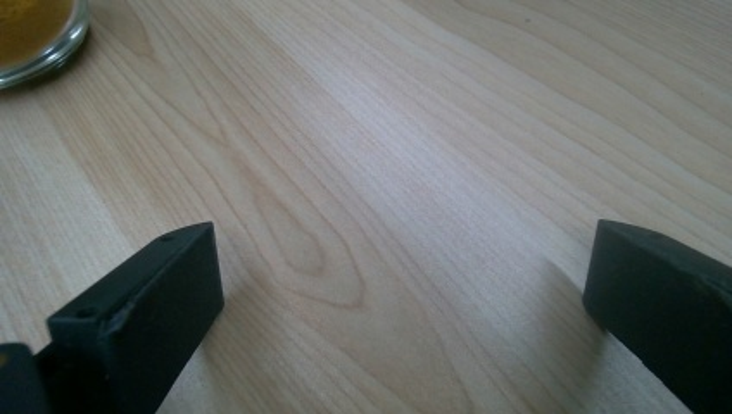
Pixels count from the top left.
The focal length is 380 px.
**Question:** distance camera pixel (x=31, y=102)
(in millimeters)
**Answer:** 166

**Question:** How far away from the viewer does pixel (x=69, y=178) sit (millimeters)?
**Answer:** 148

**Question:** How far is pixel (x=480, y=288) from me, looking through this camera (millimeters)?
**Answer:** 126

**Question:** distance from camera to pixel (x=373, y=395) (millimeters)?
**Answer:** 112

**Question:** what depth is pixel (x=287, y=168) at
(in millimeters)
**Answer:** 149

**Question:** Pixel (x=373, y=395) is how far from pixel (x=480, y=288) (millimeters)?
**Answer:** 49

